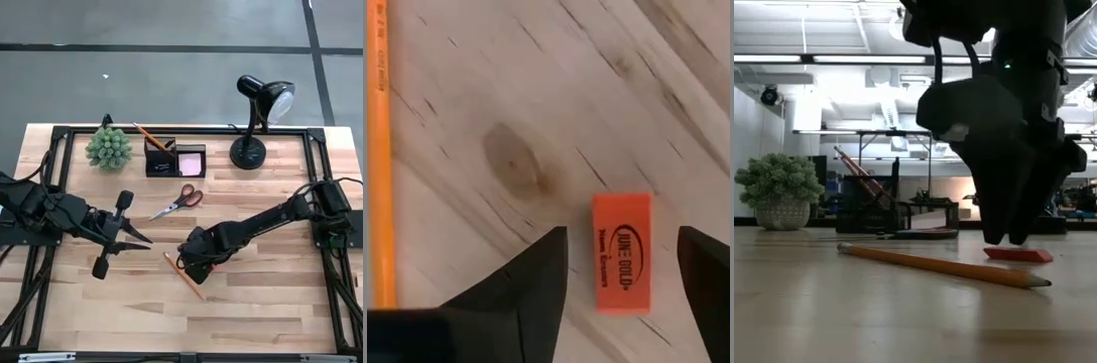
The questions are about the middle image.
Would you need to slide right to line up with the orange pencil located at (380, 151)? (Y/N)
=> N
